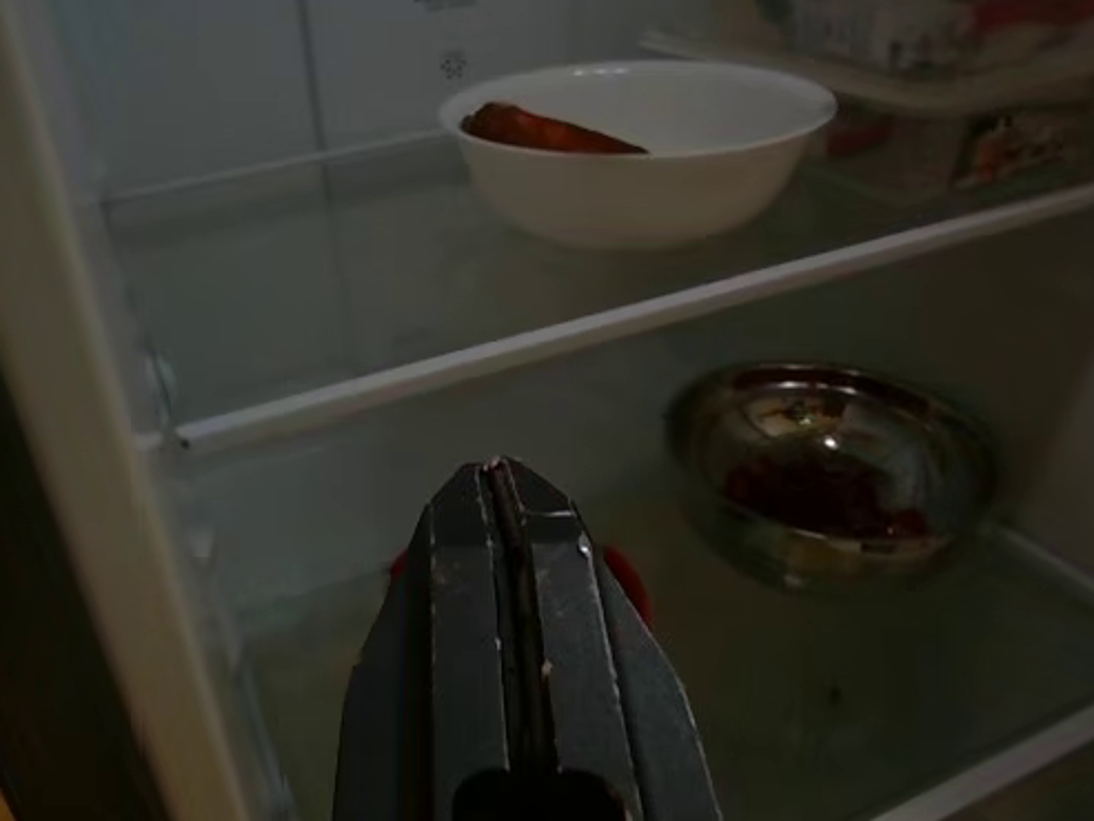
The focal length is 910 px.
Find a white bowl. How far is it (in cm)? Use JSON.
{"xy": [760, 107], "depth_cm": 36.2}
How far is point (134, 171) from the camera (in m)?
0.428
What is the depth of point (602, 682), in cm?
7.1
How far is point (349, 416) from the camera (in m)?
0.273
